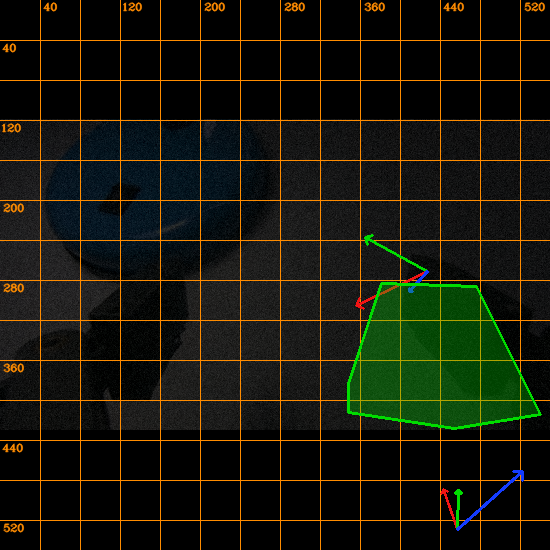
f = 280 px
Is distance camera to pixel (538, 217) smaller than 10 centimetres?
No
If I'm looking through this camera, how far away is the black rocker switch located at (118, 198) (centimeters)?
16 centimetres
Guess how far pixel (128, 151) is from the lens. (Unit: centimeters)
18 centimetres
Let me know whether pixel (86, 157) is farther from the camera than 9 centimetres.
Yes
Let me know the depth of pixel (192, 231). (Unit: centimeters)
15 centimetres
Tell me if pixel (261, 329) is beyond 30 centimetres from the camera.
No
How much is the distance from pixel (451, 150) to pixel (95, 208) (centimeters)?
23 centimetres
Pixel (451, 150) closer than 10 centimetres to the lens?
No
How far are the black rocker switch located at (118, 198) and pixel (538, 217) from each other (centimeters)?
24 centimetres
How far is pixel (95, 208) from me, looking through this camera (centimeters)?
16 centimetres
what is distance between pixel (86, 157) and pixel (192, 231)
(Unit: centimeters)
10 centimetres
